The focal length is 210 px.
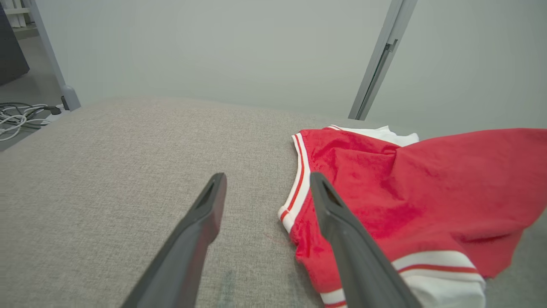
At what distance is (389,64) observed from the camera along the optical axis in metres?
0.638

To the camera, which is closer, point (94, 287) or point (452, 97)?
point (94, 287)

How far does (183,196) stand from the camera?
204 millimetres

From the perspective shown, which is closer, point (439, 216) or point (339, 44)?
point (439, 216)

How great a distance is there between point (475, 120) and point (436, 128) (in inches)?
5.22

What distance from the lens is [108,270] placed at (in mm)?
148

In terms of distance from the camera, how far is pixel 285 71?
25.56 inches

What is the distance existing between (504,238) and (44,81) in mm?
1899

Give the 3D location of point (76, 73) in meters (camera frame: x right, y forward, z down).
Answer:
(-0.644, 0.656, -0.296)

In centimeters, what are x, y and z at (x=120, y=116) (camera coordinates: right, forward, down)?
(-23.9, 32.2, -7.3)

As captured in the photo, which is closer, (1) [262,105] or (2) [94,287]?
(2) [94,287]

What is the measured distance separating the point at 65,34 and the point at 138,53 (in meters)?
0.219

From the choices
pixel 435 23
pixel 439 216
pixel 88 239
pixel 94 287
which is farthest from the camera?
pixel 435 23

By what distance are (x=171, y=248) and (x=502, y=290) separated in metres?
0.269

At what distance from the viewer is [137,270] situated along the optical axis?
0.151 m

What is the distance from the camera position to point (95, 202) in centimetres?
18.9

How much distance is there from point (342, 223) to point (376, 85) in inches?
28.90

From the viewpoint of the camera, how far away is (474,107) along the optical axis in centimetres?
70.1

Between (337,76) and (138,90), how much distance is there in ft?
2.145

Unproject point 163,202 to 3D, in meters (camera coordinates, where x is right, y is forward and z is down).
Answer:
(-0.103, 0.196, 0.036)

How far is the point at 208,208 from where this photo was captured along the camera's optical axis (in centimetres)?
8.0

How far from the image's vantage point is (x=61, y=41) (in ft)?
1.956

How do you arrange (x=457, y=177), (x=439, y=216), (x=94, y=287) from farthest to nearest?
(x=457, y=177) → (x=439, y=216) → (x=94, y=287)
